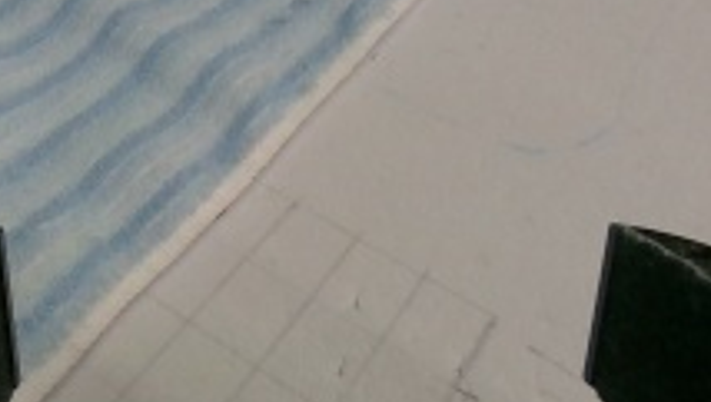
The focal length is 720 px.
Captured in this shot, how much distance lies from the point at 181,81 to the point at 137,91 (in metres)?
0.014

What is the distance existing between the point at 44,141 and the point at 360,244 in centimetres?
9.2

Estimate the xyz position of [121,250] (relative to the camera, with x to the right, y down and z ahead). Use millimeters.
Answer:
(-58, 12, 173)

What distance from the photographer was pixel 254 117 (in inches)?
8.48

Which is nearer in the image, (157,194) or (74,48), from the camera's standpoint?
(157,194)

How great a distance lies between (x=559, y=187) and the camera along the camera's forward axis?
22.3 centimetres

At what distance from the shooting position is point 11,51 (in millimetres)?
212

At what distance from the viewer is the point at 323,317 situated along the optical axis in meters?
0.174

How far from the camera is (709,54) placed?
0.944 feet

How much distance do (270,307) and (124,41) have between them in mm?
108

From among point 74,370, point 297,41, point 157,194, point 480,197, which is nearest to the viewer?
point 74,370

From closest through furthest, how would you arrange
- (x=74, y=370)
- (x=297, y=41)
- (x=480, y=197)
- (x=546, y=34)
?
(x=74, y=370), (x=480, y=197), (x=297, y=41), (x=546, y=34)

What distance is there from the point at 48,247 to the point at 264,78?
0.298ft

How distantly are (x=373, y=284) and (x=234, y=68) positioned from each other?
8.8 centimetres

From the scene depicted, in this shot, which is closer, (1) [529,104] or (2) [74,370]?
(2) [74,370]

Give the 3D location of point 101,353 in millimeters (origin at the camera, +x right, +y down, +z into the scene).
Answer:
(-57, 34, 154)

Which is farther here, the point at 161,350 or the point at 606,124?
the point at 606,124

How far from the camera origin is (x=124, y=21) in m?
0.233

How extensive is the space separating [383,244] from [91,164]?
82 millimetres

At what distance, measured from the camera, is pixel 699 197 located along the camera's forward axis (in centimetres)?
23.3

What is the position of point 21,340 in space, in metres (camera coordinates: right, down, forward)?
(-0.075, 0.031, 0.151)

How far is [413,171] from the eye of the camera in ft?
0.705

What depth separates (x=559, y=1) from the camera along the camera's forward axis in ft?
0.963
